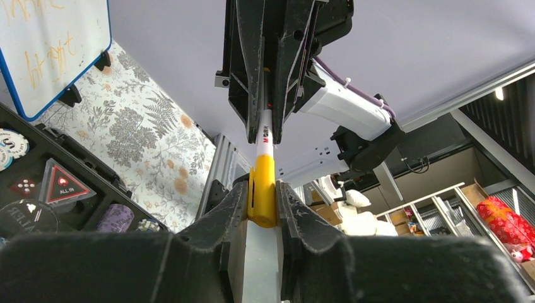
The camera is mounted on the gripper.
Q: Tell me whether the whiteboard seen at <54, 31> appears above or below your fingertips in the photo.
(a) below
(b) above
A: b
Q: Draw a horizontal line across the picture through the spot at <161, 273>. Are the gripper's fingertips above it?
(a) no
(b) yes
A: b
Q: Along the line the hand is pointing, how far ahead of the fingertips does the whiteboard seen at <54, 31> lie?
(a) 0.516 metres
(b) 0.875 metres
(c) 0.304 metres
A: c
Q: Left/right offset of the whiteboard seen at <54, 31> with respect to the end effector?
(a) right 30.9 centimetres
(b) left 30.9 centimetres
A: b
